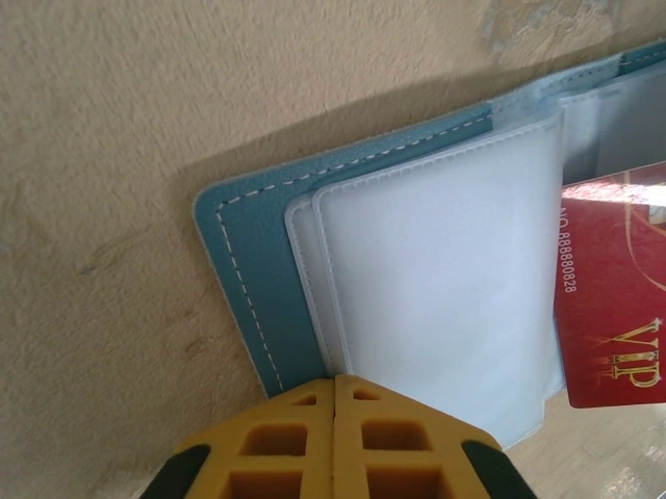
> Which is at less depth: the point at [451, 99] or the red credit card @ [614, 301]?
The point at [451, 99] is the nearer one.
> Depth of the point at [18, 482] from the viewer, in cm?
Roughly 7.3 centimetres.
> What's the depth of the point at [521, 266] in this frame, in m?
About 0.097 metres from the camera.
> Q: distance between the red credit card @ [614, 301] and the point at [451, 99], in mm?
About 70 millimetres.
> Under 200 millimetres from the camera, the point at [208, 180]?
Yes
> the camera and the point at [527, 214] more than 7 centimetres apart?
Yes
